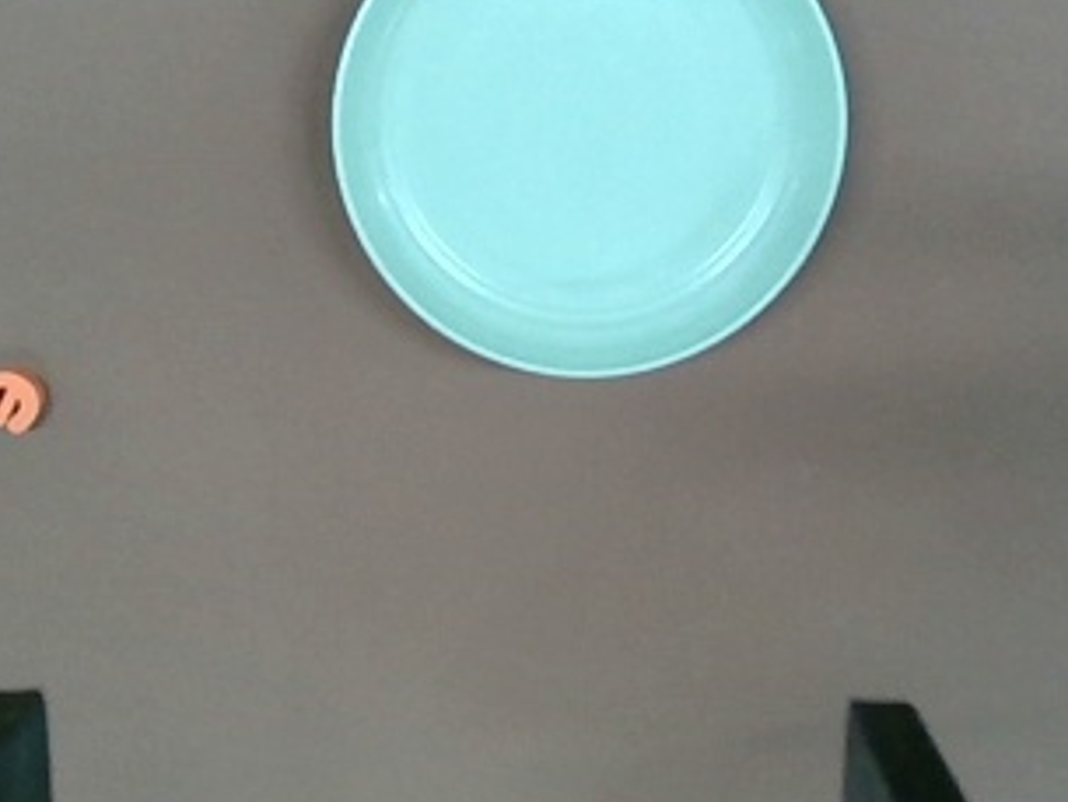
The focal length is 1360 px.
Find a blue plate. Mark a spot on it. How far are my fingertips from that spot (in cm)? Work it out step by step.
Where the fingertips would meet: pixel (458, 730), depth ≈ 16.4 cm
Blue plate: pixel (590, 75), depth ≈ 53.8 cm
Ahead = object depth - fingertip depth = 53.8 - 16.4 = 37.4 cm
Right of the fingertips ≈ 2.7 cm
Down from the fingertips ≈ -12.4 cm
Straight-line distance = √(ahead² + right² + down²) = √(37.4² + 2.7² + (-12.4)²) = 39.5 cm
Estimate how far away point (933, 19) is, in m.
0.542
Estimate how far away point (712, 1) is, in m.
0.531
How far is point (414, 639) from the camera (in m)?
0.599
